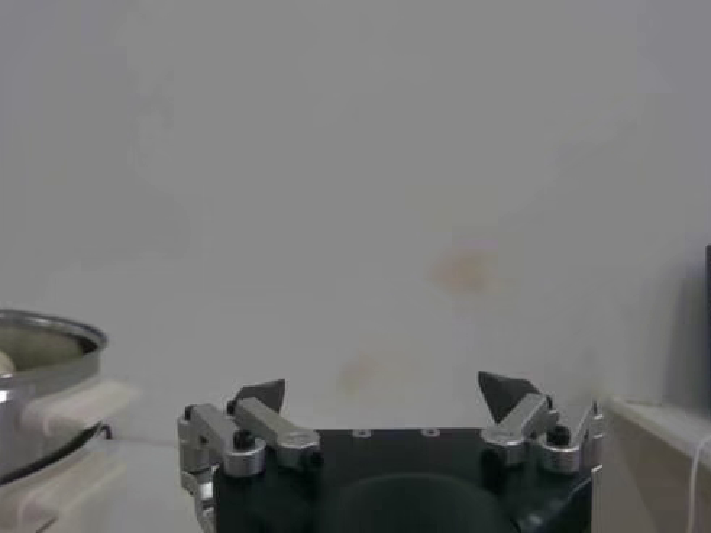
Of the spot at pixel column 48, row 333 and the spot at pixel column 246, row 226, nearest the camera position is the spot at pixel column 48, row 333.
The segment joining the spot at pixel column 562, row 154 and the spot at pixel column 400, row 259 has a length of 29.6cm.
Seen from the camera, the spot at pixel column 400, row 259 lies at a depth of 72.8cm.
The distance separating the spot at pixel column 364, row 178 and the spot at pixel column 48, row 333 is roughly 45.1cm.
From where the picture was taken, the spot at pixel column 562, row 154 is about 72.6cm away.
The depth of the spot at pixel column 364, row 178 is 72.3cm.
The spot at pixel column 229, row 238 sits 72.4cm from the camera.
